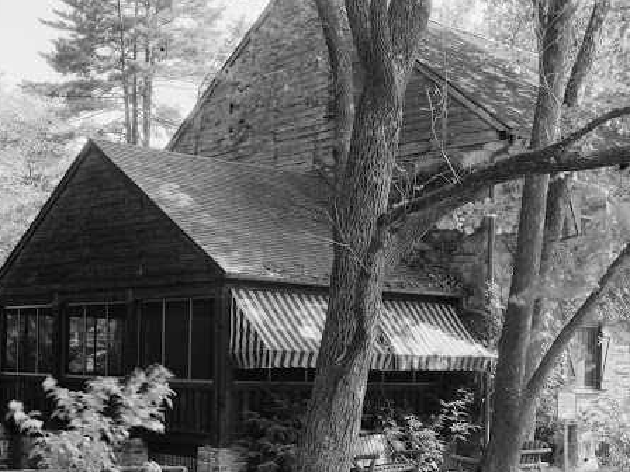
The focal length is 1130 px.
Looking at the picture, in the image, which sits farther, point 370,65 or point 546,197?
point 546,197

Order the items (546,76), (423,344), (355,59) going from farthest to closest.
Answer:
(355,59), (423,344), (546,76)

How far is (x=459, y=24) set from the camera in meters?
48.6

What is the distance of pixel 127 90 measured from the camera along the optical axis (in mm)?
42270

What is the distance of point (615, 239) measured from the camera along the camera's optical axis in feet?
48.3

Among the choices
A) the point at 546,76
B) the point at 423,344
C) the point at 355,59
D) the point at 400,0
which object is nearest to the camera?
the point at 400,0

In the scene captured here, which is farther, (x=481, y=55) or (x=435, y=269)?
(x=481, y=55)

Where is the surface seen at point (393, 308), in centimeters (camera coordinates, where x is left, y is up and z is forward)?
(-127, -117, 1829)

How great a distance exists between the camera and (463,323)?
755 inches

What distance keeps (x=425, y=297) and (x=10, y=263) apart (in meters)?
7.96

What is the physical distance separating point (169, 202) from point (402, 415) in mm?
5069

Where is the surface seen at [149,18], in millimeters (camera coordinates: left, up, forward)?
(5972, 7855, 41127)

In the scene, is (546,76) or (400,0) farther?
(546,76)

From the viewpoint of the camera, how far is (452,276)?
1966cm

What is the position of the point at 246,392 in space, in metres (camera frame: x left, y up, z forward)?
(1.02, -2.35, 16.93)

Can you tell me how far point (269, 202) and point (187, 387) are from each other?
3957 mm

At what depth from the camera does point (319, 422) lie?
31.4ft

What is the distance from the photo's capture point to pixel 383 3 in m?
10.2

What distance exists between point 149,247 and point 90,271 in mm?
1841

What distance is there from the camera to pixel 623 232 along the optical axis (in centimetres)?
1464

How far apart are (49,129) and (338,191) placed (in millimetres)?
24605

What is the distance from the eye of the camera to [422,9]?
1027 cm

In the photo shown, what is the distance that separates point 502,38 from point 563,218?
7.62 metres
